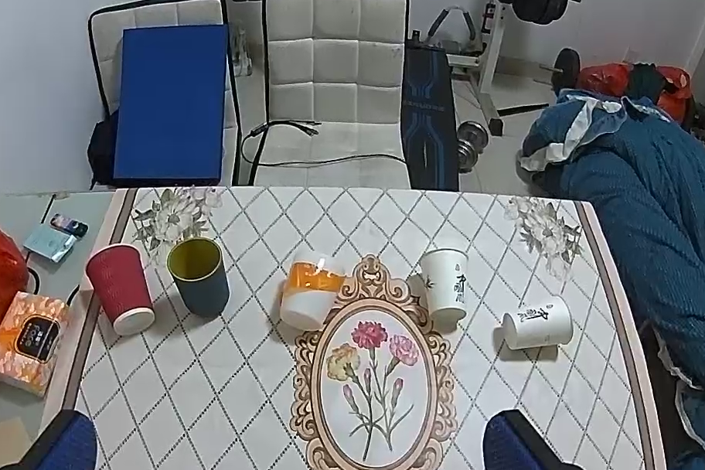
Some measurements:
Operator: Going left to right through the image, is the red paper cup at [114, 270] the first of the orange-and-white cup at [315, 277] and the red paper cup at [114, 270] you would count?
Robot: yes
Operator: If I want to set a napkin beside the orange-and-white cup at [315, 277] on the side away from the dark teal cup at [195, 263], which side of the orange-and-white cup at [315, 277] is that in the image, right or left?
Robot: right
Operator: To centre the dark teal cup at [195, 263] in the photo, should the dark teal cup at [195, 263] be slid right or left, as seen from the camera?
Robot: right
